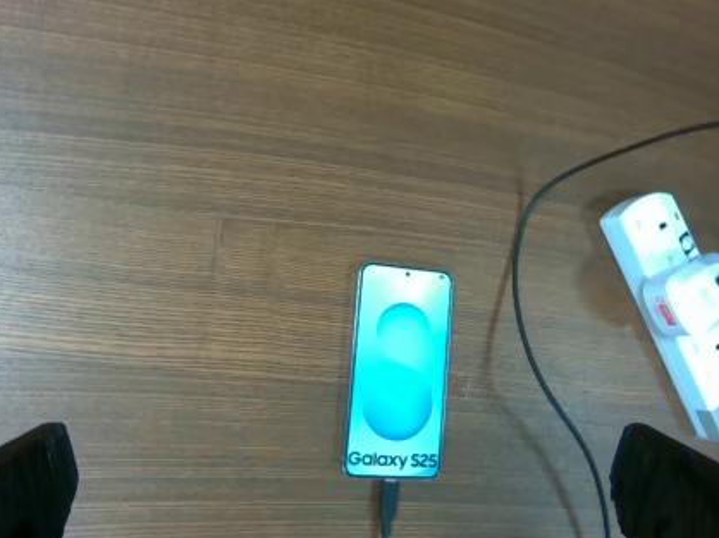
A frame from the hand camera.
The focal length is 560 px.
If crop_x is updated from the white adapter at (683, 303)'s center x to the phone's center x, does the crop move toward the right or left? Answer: Left
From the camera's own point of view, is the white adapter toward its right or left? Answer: Right
